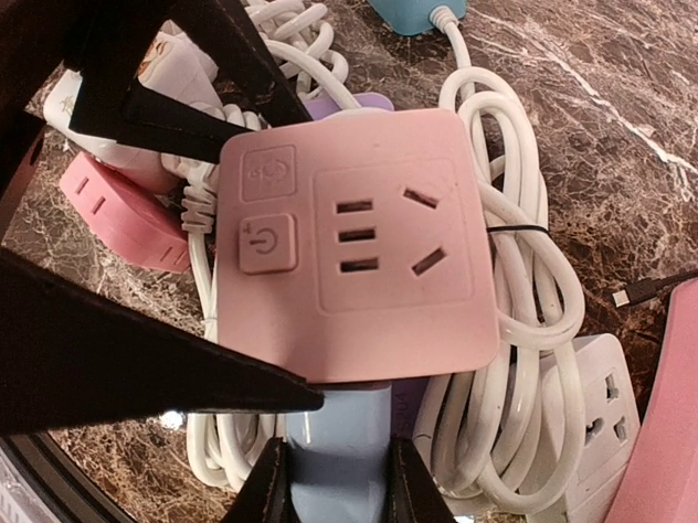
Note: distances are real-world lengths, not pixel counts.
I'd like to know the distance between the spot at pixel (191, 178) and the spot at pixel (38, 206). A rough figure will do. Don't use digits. seventeen centimetres
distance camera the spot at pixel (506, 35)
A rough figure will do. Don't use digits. eighteen centimetres
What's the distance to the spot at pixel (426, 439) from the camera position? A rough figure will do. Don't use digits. eleven centimetres
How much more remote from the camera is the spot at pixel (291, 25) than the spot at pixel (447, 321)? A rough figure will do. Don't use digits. nine centimetres
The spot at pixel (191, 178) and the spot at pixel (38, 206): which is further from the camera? the spot at pixel (38, 206)
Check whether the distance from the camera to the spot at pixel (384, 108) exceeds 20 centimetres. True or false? false
